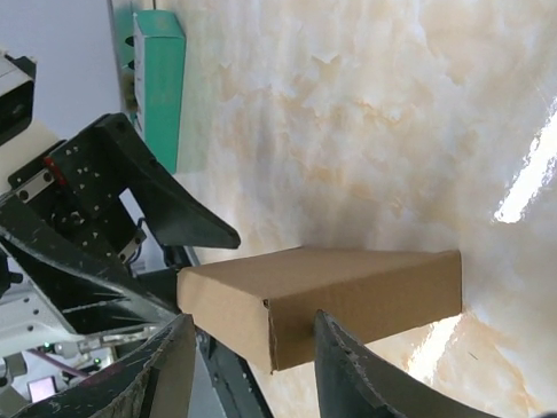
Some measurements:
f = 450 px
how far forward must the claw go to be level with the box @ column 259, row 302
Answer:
0.8 cm forward.
